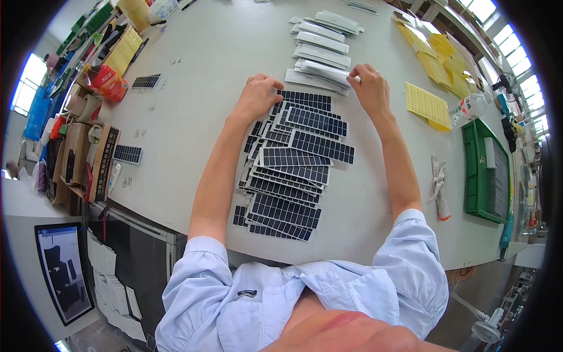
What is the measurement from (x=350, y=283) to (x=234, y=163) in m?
0.265

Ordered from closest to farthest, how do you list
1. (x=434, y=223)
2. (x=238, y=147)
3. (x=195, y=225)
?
(x=195, y=225) < (x=238, y=147) < (x=434, y=223)

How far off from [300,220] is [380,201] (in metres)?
0.191

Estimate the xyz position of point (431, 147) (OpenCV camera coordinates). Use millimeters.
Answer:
(431, -94, 366)

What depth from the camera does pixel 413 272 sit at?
153mm

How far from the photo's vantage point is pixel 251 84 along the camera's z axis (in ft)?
1.038

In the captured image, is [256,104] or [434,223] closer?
[256,104]

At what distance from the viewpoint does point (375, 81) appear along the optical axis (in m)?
0.261

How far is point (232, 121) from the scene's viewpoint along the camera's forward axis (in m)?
0.297

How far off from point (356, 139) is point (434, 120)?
292mm

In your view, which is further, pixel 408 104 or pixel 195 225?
pixel 408 104

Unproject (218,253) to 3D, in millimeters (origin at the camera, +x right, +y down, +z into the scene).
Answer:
(-89, 108, 243)

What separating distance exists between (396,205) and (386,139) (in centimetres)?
13.9

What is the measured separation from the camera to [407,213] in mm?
270

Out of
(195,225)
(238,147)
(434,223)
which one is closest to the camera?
(195,225)

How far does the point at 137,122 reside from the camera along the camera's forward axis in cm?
37.2

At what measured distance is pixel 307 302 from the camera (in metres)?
0.204

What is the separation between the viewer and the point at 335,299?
6.50 inches

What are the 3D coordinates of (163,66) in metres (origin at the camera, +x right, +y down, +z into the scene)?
(-0.345, -0.342, 0.378)

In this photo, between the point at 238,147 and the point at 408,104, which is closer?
the point at 238,147

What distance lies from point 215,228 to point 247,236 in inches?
3.06

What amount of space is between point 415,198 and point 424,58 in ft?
1.738

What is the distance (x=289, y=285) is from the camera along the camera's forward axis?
21.4cm
